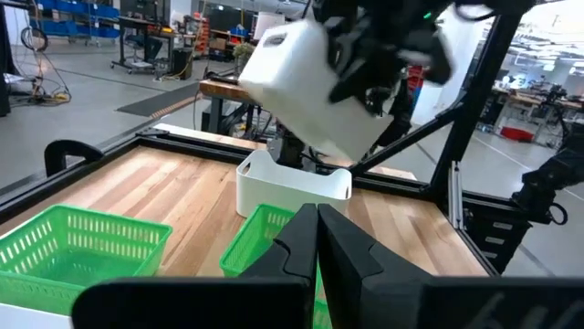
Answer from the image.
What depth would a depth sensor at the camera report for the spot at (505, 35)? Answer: ~581 mm.
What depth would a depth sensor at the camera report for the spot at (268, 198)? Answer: ~501 mm.
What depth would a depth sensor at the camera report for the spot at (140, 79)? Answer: ~5234 mm.
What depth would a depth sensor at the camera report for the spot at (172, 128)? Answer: ~863 mm.
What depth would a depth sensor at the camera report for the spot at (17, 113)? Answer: ~2995 mm.
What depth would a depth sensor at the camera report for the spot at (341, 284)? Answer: ~73 mm.
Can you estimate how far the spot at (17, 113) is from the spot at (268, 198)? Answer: ~3787 mm.
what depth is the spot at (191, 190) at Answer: ~583 mm.
